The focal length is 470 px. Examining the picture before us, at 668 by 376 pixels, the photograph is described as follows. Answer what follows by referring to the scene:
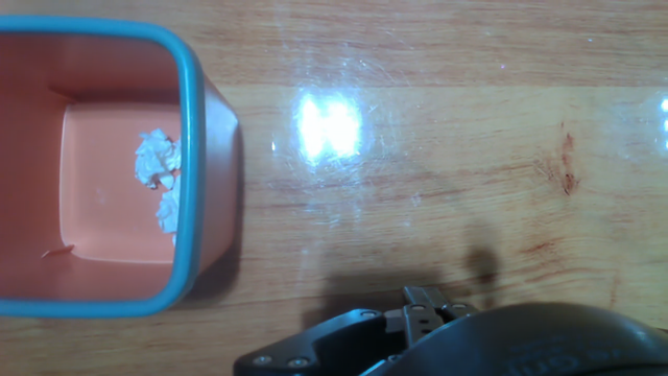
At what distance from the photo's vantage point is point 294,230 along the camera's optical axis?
0.401 m

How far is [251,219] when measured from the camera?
0.401 meters

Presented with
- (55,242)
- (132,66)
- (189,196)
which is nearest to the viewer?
(189,196)

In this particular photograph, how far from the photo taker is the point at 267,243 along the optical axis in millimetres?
401

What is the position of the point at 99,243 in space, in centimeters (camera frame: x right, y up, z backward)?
(-20.0, -4.5, -39.4)

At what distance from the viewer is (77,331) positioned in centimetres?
39.8

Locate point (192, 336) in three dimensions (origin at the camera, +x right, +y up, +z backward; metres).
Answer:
(-0.125, -0.124, -0.399)

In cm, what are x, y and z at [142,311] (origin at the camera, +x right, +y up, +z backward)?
(-10.3, -6.3, -24.7)

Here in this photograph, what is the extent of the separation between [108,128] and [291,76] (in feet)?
0.520

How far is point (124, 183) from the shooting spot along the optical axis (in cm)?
39.4

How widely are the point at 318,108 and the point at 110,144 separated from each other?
176mm

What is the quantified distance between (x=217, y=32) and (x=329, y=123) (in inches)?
4.78

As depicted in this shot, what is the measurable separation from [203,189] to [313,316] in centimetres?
18.3

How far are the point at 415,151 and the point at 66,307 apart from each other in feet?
0.902

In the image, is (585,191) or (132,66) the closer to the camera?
(132,66)

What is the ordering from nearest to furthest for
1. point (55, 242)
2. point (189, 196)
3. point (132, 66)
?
1. point (189, 196)
2. point (132, 66)
3. point (55, 242)

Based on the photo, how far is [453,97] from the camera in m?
0.402

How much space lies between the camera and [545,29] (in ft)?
1.319

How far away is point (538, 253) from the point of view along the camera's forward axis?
0.401 meters

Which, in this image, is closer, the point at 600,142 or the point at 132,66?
the point at 132,66

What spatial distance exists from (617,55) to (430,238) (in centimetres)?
22.1

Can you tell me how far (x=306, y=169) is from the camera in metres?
0.402

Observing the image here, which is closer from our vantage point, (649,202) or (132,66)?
(132,66)
